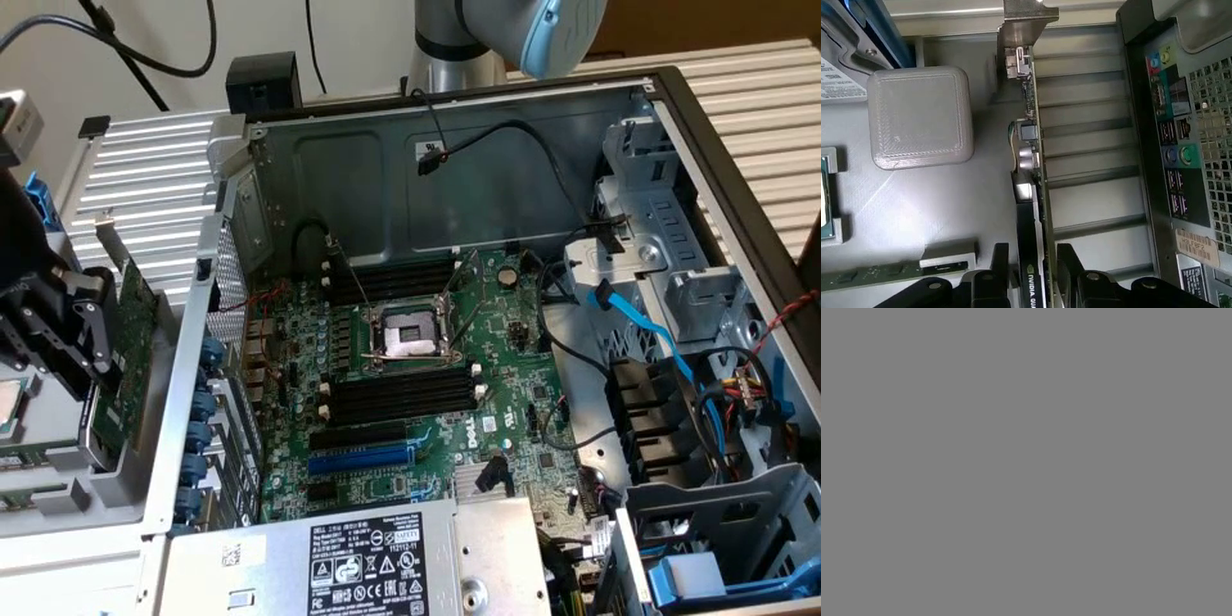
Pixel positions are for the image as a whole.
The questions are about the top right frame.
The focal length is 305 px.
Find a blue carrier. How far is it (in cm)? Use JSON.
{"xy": [881, 20], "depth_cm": 12.6}
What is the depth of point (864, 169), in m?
0.214
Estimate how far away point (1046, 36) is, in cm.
24.1
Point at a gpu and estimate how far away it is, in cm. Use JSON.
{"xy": [1030, 204], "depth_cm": 14.7}
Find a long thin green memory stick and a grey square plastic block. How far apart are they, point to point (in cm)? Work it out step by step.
Long thin green memory stick: pixel (864, 276), depth ≈ 19.4 cm
Grey square plastic block: pixel (920, 117), depth ≈ 8.5 cm
Offset across the image ≈ 11.8 cm
Depth offset = 19.4 − 8.5 = 10.9 cm
Total distance = √(offset across the image² + depth offset²) = √(11.8² + 10.9²) = 16.1 cm
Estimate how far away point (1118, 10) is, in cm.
23.4
